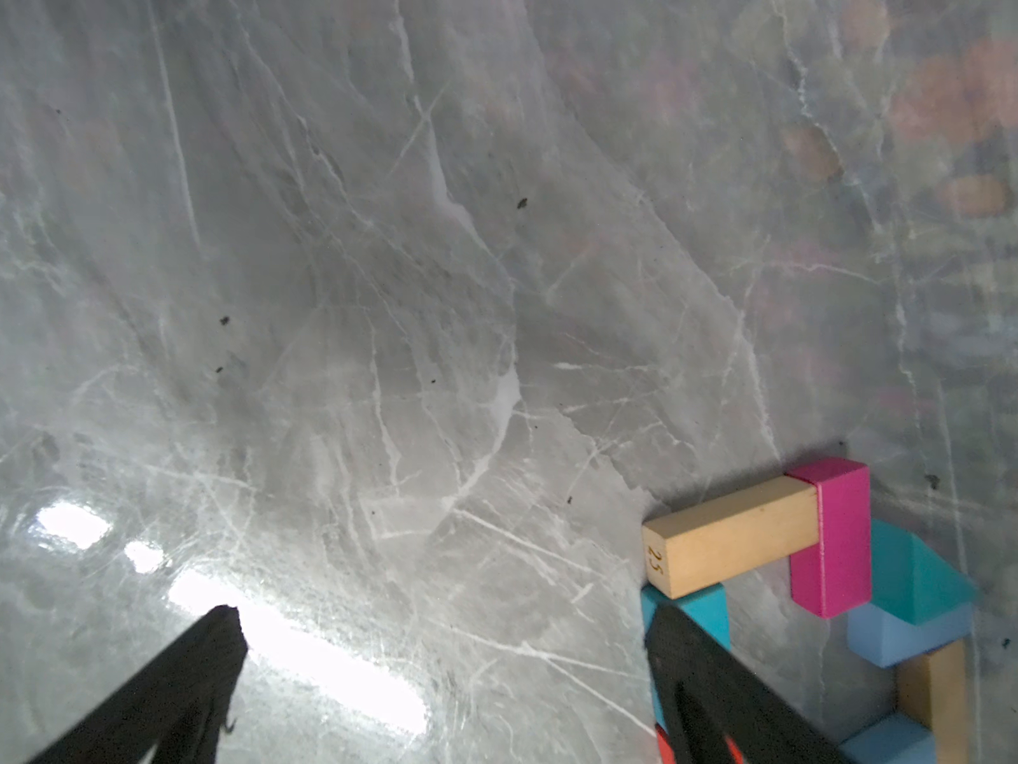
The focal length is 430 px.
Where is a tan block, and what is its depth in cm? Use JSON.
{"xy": [708, 542], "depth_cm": 16.9}
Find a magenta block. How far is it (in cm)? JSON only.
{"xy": [831, 568], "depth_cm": 18.6}
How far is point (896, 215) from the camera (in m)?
0.19
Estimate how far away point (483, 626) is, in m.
0.16
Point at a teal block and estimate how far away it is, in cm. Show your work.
Position in the image: (920, 587)
Edges: (882, 608), (931, 550)
Apparent size = √((931 - 882)² + (608 - 550)²) = 76 px
True size ≈ 3.2 cm
Depth = focal length × true size / apparent size = 430 × 3.2 / 76 = 18.1 cm
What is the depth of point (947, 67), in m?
0.19
